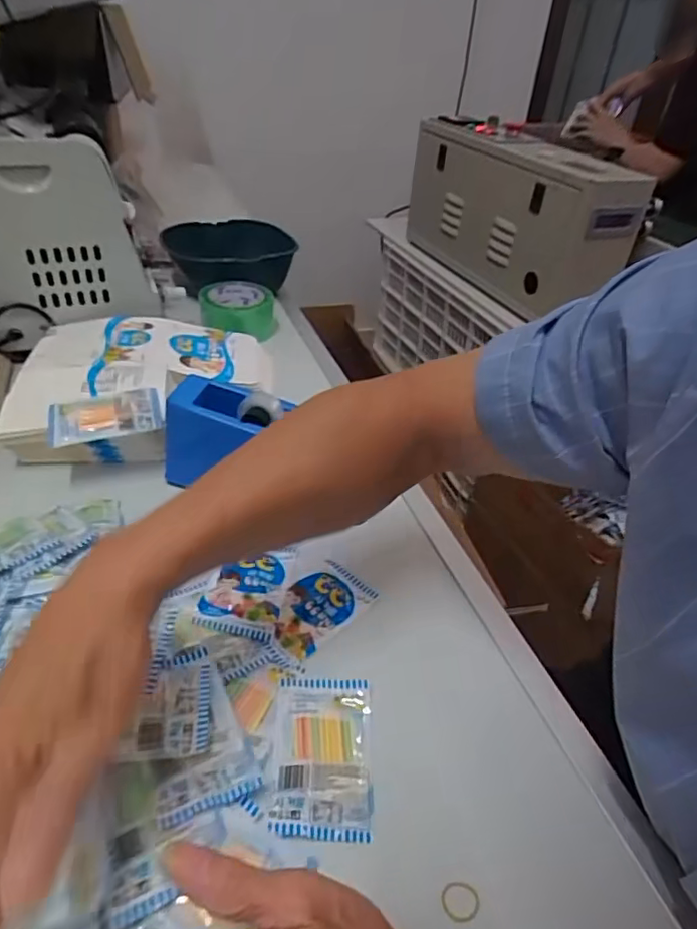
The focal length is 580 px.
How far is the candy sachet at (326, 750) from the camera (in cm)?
37.8
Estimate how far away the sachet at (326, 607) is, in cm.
47.0
